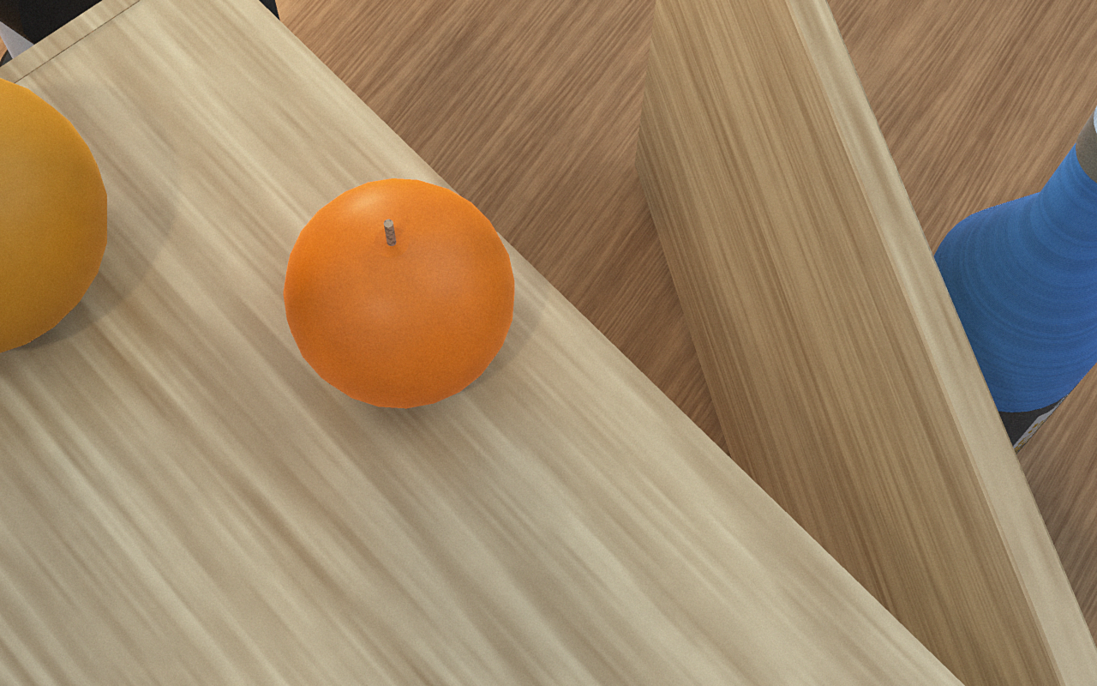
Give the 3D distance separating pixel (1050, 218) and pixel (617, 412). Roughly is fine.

Roughly 18 cm.

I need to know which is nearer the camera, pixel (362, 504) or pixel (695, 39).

Pixel (362, 504).

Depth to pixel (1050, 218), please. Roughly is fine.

Roughly 51 cm.

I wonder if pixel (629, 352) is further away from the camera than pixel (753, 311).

Yes.

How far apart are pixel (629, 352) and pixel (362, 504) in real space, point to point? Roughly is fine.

Roughly 36 cm.

